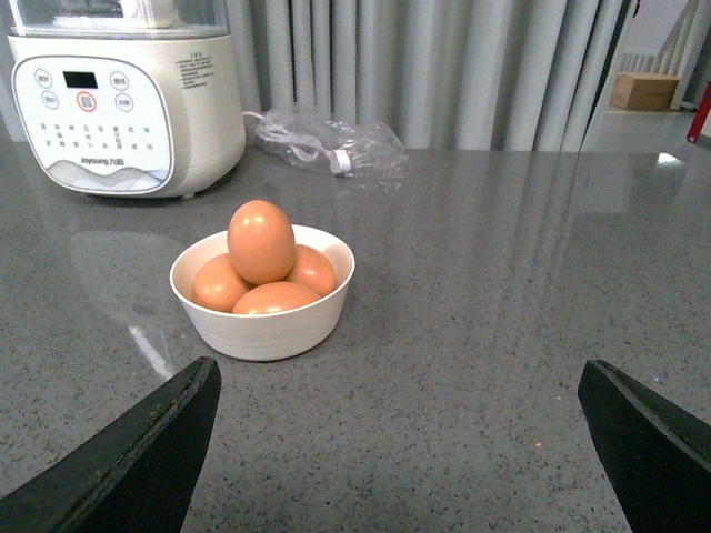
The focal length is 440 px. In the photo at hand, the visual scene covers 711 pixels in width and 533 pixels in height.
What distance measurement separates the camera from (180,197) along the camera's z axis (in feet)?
1.71

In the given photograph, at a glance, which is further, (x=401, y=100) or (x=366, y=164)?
(x=401, y=100)

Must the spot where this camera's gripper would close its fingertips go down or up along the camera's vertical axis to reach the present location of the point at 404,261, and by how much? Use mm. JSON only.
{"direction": "up", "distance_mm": 32}

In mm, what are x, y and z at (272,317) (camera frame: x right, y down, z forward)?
(-46, 25, 244)

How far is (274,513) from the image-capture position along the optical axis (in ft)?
0.64

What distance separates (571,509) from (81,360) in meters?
0.29

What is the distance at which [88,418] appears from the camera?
23.9 centimetres

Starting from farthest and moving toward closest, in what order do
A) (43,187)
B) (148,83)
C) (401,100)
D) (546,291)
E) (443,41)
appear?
(401,100), (443,41), (43,187), (148,83), (546,291)

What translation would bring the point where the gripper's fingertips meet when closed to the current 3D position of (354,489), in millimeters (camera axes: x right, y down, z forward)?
(-8, 79, 106)

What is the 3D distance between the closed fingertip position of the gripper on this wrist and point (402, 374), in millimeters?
179

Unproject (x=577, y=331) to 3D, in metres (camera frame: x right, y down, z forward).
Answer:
(0.157, 0.042, 0.312)

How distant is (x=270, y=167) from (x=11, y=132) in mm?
448

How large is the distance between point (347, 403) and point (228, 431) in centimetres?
6.6

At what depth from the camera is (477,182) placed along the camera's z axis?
59.1 centimetres

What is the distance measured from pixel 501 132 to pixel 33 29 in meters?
0.64

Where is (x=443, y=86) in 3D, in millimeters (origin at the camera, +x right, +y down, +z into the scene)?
(139, -297, 701)

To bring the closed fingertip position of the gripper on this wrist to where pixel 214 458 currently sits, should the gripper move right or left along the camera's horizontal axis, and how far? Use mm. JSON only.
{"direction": "left", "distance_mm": 78}

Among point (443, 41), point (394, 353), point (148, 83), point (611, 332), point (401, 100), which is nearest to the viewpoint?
point (394, 353)

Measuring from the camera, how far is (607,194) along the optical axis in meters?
0.55

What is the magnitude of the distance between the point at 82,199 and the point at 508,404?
0.51m

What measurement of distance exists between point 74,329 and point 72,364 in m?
0.04

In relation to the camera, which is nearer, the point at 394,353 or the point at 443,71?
the point at 394,353

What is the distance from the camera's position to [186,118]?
446 millimetres

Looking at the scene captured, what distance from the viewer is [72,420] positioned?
0.778 feet

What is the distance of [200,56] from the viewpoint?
0.45 m

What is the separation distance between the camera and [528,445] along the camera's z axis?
22.8 centimetres

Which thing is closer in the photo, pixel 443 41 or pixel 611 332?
pixel 611 332
